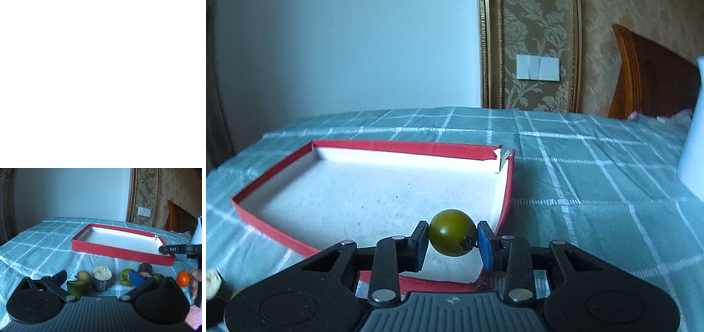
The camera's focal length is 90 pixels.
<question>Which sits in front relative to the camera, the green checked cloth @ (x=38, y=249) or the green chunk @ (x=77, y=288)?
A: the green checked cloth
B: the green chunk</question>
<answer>B</answer>
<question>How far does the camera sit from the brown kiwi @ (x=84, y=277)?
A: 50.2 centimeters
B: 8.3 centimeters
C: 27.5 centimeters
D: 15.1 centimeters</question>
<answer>D</answer>
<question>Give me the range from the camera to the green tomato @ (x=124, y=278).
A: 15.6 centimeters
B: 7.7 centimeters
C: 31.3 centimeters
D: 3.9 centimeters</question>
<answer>A</answer>
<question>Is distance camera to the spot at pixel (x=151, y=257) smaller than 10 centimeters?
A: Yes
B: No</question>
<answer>B</answer>
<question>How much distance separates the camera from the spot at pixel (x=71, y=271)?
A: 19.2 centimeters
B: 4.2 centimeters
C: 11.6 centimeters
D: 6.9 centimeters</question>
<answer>A</answer>
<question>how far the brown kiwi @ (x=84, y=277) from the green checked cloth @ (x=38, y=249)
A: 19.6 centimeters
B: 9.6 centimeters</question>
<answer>A</answer>
